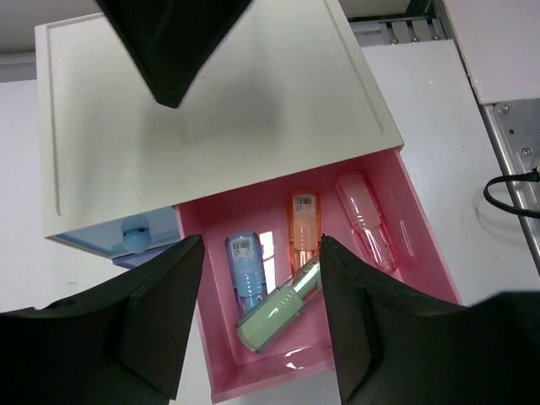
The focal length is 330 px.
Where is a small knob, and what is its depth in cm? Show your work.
Position in the image: (137, 240)
Endpoints: (123, 240), (150, 240)
Size in pixels = 150 - 123 = 27 px
Actual size: about 1.8 cm
Distance = focal length * actual size / size in pixels = 330 * 1.8 / 27 = 22.0 cm
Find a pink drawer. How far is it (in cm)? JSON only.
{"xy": [256, 207], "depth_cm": 26.9}
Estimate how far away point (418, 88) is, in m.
0.415
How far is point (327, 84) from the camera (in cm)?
23.0
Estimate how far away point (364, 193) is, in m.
0.266
